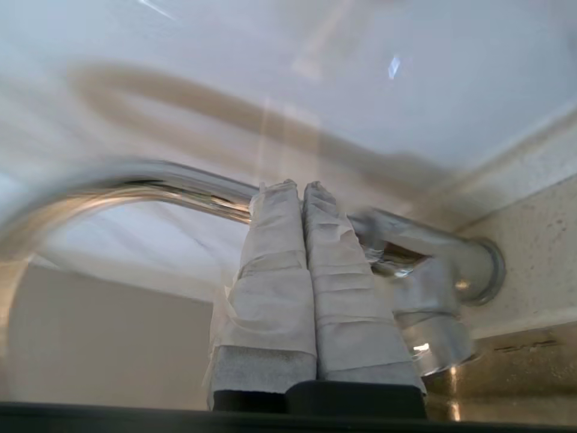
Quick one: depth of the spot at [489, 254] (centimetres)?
The spot at [489, 254] sits about 30.1cm away.
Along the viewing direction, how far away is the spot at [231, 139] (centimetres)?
Roughly 28.5cm.
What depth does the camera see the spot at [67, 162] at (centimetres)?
It's 31.9cm away.
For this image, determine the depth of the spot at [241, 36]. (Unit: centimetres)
Approximately 21.0cm.
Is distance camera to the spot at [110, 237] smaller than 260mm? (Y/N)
N
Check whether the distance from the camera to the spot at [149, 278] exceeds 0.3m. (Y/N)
Y
